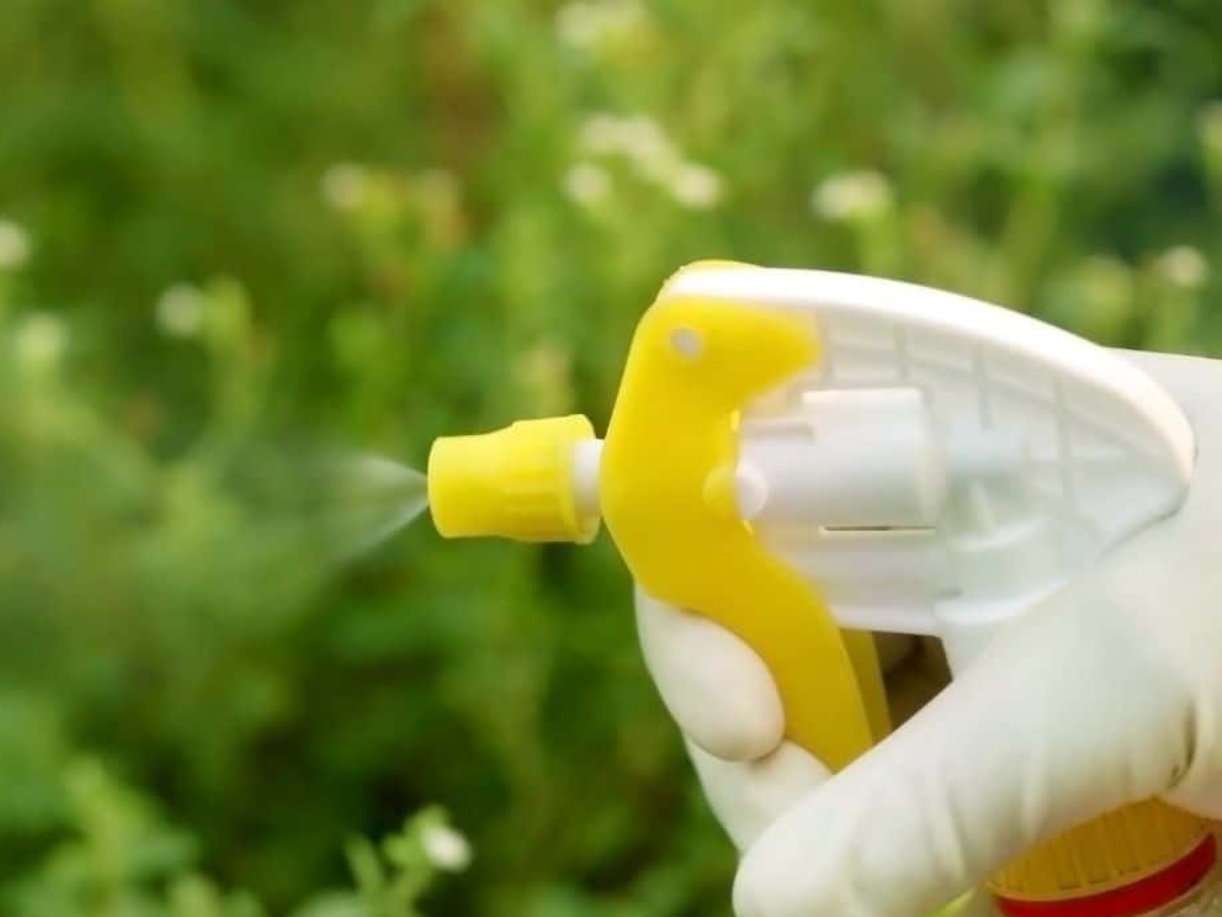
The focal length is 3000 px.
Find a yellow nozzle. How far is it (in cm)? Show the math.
Pixel: (512, 483)
Opposite edges: (426, 487), (575, 479)
Size in the image = √((575 − 426)² + (487 − 479)²) = 149 px
Real size ≈ 2.1 cm
Depth = focal length × real size / size in the image = 3000 × 2.1 / 149 = 42.3 cm
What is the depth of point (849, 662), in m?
0.424
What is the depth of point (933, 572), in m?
0.407
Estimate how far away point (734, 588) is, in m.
0.414
